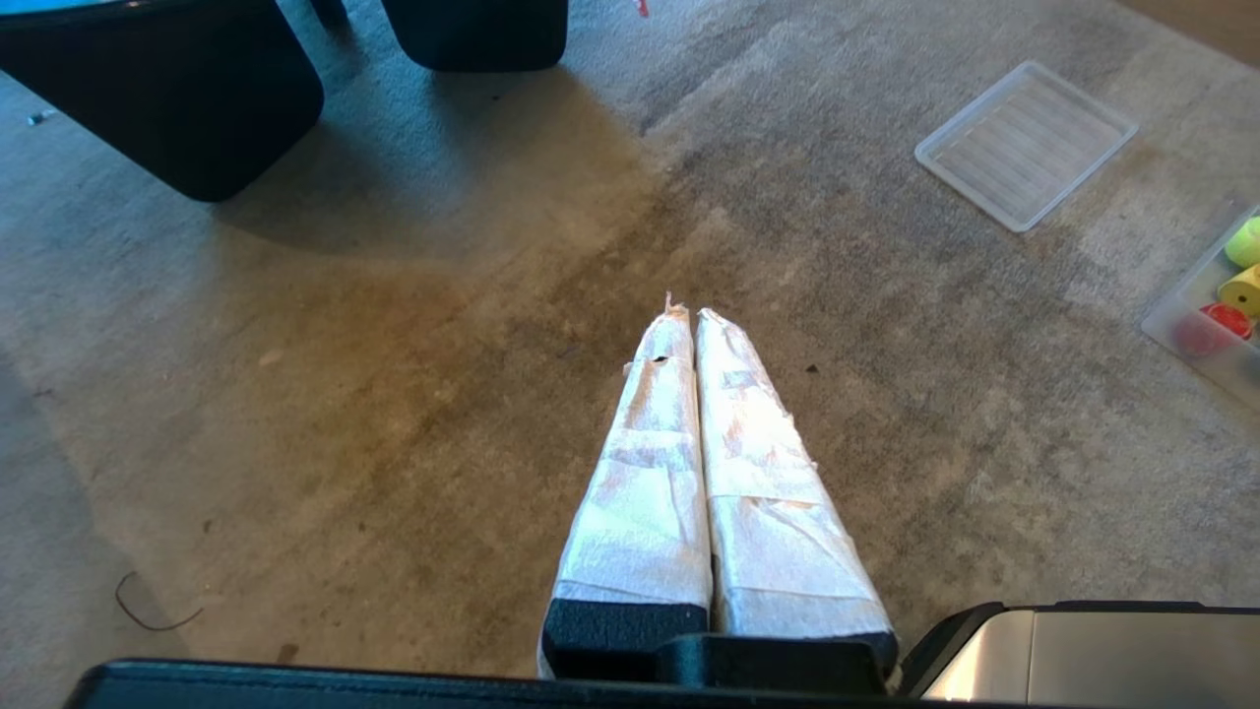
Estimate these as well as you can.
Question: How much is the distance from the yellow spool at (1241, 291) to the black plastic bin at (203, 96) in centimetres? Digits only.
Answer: 122.9

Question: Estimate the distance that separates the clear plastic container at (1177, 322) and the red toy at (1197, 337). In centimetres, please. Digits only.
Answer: 3.2

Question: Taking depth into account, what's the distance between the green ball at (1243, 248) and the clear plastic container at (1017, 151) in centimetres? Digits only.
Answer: 27.5

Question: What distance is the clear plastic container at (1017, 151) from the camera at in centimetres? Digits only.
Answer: 86.4

